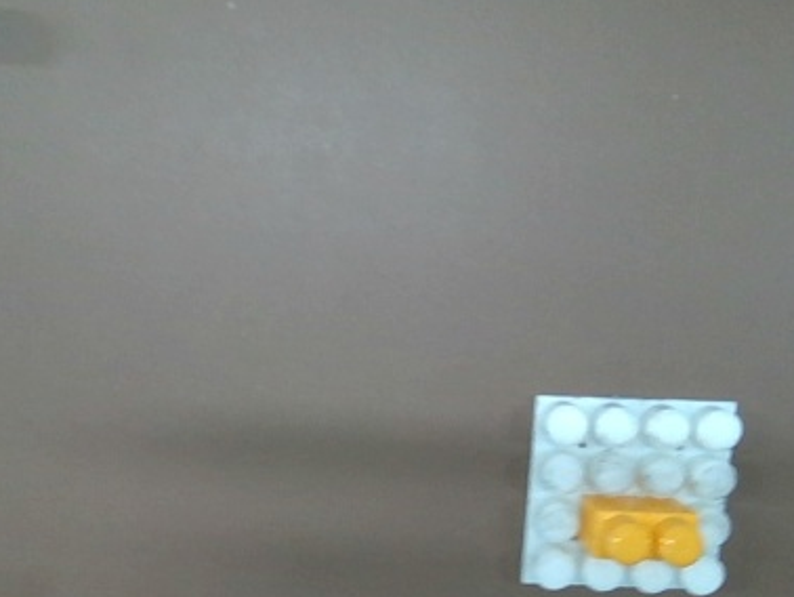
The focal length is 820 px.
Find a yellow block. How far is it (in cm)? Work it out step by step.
Pixel: (624, 528)
Edges: (581, 528), (700, 533)
Span in pixels = √((700 - 581)² + (533 - 528)²) = 119 px
Physical span ≈ 6.8 cm
Depth = focal length · physical span / span in pixels = 820 · 6.8 / 119 = 46.9 cm
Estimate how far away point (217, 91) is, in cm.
50.1
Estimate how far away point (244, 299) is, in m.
0.523
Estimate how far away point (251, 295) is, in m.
0.522
